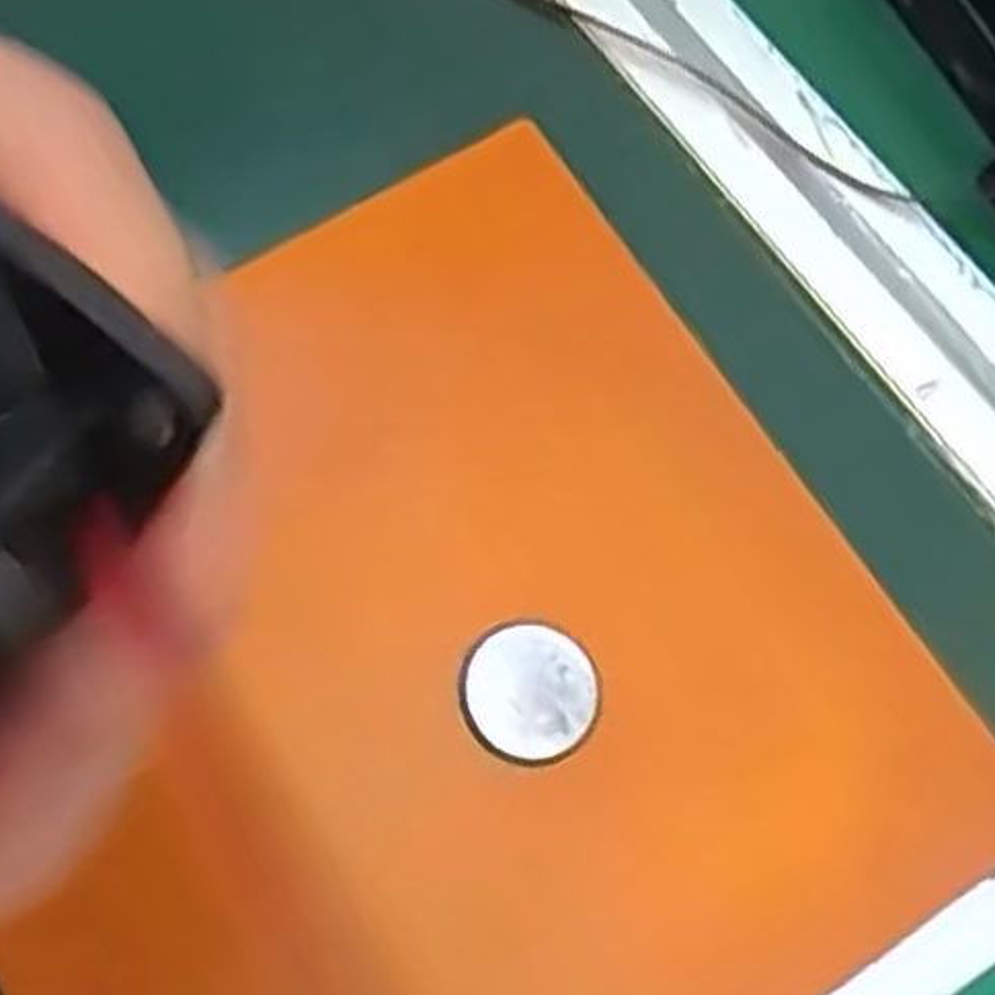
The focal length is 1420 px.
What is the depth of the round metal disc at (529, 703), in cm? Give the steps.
Opposite edges: (529, 621), (529, 767)
Physical span ≈ 3.1 cm
Span in pixels = 767 − 621 = 146 px
Distance from the camera = focal length × physical span ÷ span in pixels = 1420 × 3.1 ÷ 146 = 30.2 cm
